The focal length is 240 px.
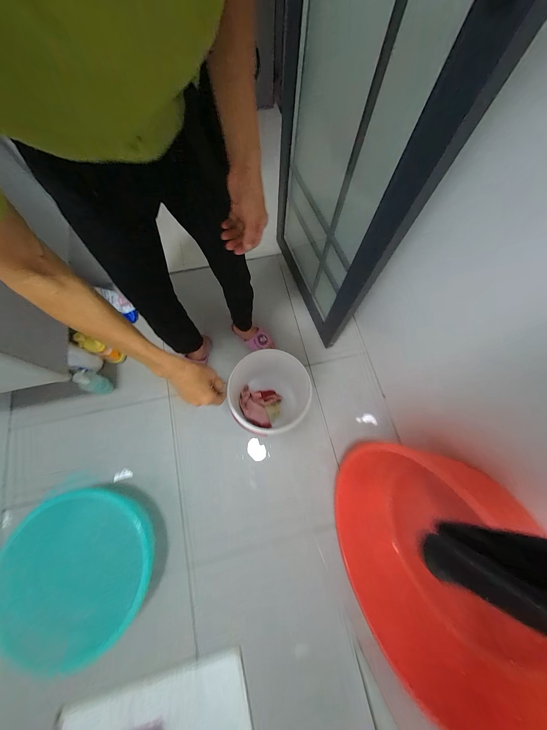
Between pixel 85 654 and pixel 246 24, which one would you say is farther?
pixel 85 654

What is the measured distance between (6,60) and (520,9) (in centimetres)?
47.3

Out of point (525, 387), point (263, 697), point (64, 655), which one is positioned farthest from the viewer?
point (263, 697)

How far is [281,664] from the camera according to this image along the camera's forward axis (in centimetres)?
80.0

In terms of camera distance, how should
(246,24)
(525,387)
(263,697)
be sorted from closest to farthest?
(246,24) → (525,387) → (263,697)

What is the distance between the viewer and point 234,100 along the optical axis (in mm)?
337

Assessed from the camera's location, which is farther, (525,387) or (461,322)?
(461,322)

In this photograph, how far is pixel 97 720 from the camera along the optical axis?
2.590ft

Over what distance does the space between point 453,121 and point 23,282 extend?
57.7cm

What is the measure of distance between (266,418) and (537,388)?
704 millimetres

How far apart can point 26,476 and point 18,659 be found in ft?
1.770

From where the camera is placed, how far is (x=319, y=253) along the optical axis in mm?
864

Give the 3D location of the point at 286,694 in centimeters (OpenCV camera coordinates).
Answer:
(3.9, 103.1, 76.5)

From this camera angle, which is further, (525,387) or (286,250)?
(286,250)

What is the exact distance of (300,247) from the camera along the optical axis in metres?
1.010

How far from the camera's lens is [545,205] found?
355 mm

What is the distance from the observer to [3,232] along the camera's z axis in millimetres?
233

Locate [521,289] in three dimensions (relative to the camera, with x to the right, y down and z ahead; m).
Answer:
(0.411, -0.125, 0.405)

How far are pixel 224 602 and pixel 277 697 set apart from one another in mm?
288

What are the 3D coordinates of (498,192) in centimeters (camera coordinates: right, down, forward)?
(39.7, -30.3, 43.1)

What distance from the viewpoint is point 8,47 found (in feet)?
0.593

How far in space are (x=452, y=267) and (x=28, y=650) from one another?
4.690ft

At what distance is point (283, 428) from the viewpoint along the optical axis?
0.795 meters
